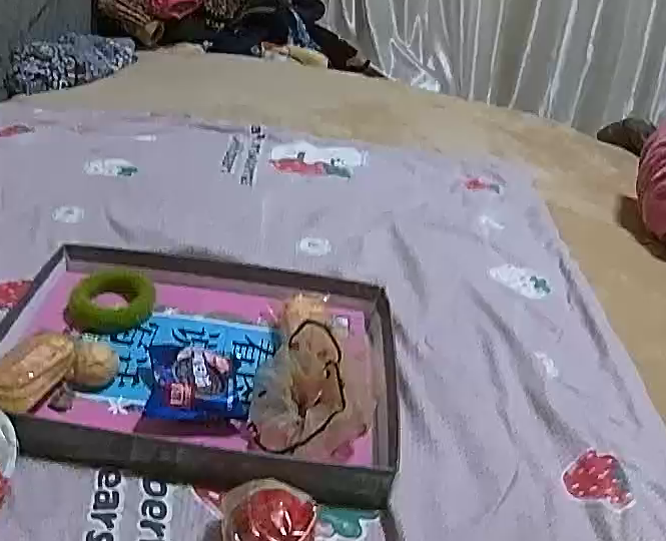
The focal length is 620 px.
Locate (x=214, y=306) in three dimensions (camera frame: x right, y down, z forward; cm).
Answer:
(-10.5, 3.1, 54.3)

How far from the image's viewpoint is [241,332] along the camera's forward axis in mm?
517

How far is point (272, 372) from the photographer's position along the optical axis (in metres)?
0.422

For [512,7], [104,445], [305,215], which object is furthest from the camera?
[512,7]

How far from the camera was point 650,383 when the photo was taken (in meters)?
0.574

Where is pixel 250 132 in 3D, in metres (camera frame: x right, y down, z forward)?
(-0.127, -0.225, 0.978)

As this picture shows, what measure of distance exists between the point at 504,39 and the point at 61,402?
8.624ft

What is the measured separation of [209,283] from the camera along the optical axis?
0.564 m

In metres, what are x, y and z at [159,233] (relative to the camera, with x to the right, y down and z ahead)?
(-0.175, -0.040, 0.614)

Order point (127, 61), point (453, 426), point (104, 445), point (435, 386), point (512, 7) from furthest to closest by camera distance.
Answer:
1. point (512, 7)
2. point (127, 61)
3. point (435, 386)
4. point (453, 426)
5. point (104, 445)

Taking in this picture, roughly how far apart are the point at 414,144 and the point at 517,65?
70.71 inches

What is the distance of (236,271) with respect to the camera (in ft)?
1.847

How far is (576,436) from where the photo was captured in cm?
46.6

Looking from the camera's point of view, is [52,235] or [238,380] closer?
[238,380]

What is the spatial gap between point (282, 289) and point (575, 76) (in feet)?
8.529

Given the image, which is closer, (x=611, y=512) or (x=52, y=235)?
(x=611, y=512)

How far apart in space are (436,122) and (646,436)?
959 millimetres

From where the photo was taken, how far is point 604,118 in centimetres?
276.9

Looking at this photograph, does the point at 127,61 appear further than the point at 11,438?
Yes

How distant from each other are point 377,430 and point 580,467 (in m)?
0.165

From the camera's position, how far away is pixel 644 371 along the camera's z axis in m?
0.592

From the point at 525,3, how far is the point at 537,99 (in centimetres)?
45.5

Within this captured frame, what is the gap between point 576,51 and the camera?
8.558 ft
